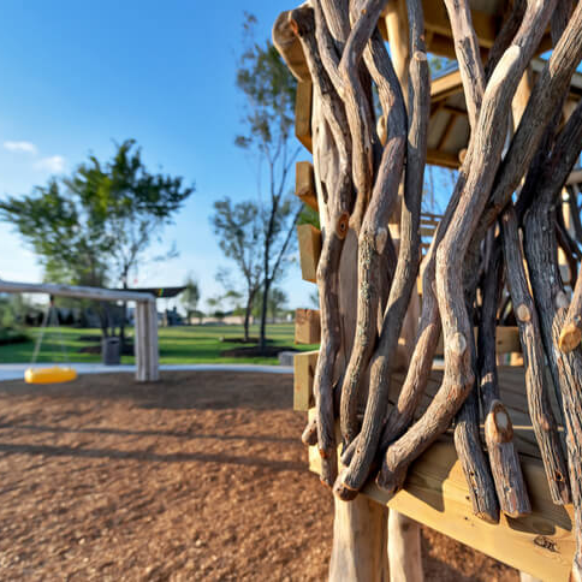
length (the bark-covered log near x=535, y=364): 20.8 in
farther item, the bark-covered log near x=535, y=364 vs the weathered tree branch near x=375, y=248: The weathered tree branch
